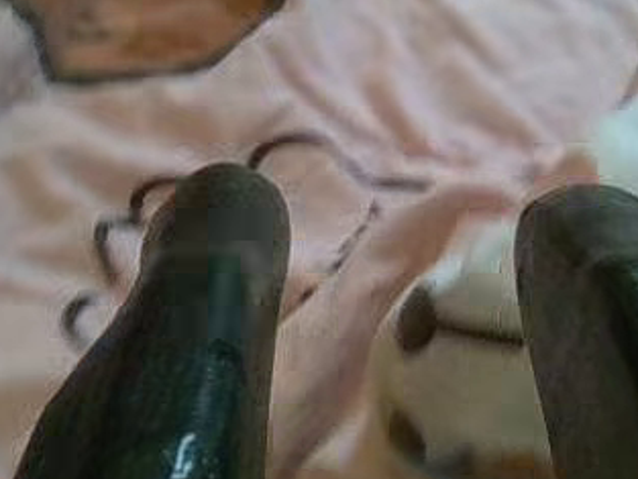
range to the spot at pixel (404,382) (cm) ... 20.7
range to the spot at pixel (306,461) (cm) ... 24.3
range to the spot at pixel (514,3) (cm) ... 36.5
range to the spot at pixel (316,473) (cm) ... 24.2
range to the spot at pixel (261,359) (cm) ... 7.6
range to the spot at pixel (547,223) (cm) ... 9.5
